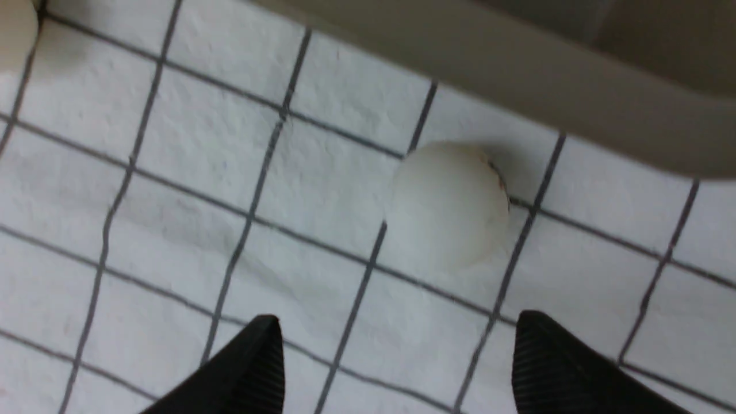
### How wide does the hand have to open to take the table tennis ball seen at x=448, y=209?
1.4 inches

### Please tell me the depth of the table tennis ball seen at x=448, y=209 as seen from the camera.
6.0 inches

